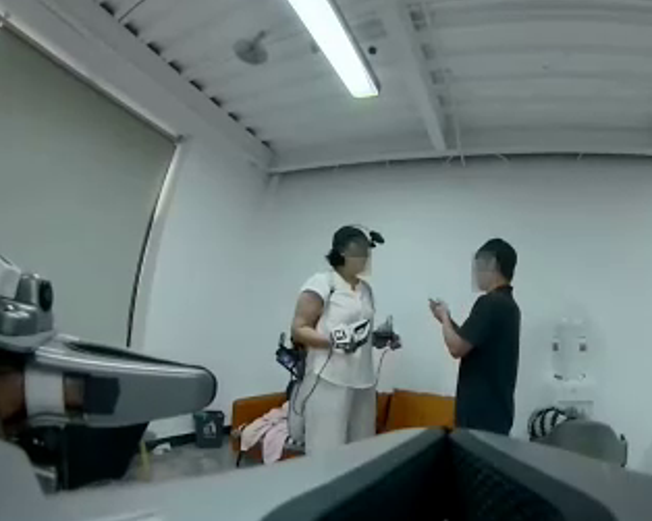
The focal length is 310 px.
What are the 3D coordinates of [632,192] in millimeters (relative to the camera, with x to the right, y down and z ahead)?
(2343, -619, 1671)

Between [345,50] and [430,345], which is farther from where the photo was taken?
[430,345]

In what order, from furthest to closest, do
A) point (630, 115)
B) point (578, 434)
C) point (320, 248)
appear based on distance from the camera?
point (320, 248)
point (630, 115)
point (578, 434)

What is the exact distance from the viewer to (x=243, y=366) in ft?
10.714

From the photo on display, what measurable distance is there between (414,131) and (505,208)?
1099 millimetres

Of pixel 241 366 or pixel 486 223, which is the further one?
pixel 241 366

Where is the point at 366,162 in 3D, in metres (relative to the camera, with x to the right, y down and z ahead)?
(0.365, -0.974, 3.111)

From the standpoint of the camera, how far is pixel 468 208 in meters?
2.414

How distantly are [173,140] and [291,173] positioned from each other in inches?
48.67

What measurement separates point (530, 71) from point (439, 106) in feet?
2.449

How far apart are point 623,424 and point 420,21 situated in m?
3.032

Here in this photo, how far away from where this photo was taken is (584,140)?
1.853 meters

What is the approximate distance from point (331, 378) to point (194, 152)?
2.427 meters

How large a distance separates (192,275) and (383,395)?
195.2cm

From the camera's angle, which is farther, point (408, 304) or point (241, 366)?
point (241, 366)

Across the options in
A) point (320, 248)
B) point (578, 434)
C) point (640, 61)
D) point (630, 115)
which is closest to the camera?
point (578, 434)

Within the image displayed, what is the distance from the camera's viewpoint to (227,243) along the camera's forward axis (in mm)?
3291

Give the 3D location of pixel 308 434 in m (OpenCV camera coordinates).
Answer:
(-0.129, 0.833, 1.463)

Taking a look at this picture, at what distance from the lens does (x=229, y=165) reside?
3.259m

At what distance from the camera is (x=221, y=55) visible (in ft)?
7.497

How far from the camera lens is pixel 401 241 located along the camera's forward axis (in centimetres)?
266.9

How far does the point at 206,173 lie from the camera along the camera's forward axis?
120.00 inches

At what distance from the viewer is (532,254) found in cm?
201.8
